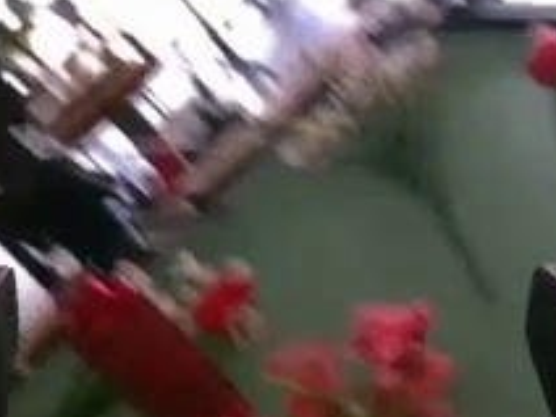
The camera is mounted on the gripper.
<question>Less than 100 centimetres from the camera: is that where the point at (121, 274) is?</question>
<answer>yes</answer>
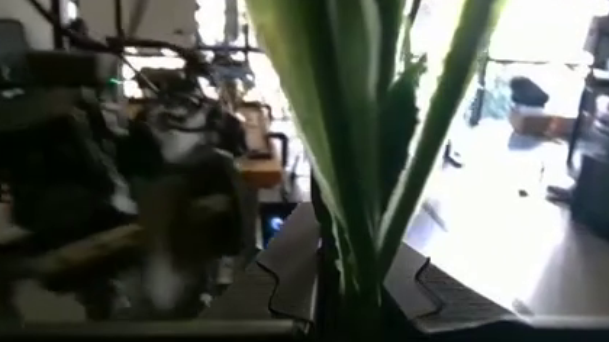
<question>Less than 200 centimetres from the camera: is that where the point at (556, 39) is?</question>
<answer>no</answer>
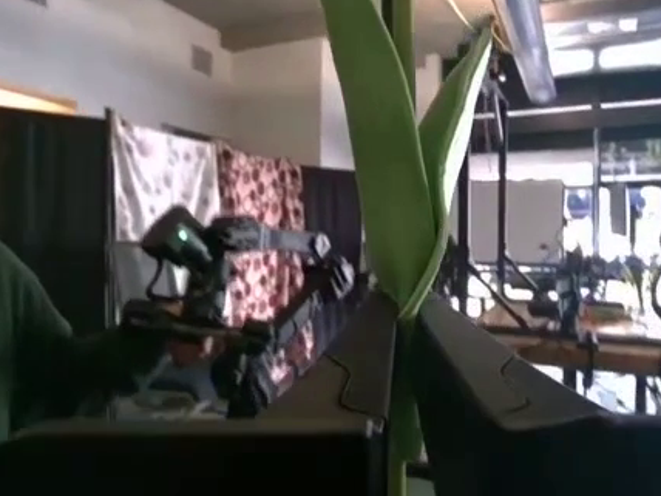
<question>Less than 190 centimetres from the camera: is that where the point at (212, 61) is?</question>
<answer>no</answer>
